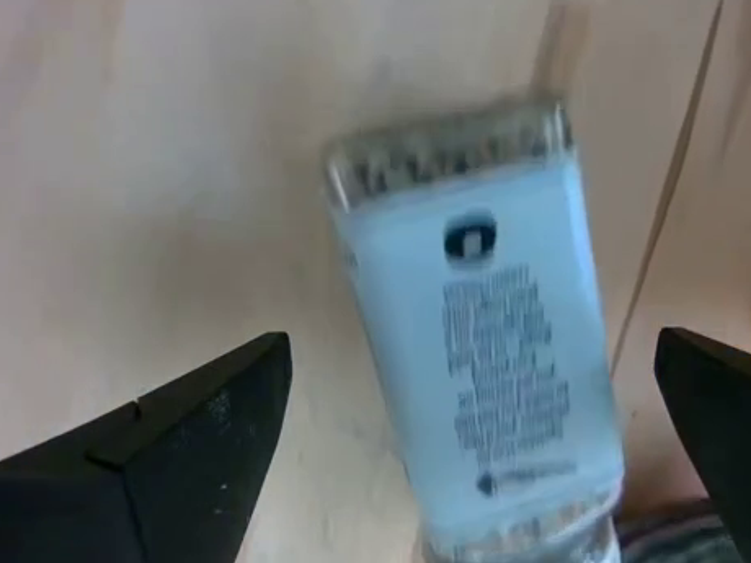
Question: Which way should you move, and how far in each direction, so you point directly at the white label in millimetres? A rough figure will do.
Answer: The end effector points straight at the white label after shifting 3 millimetres left and 13 millimetres up.

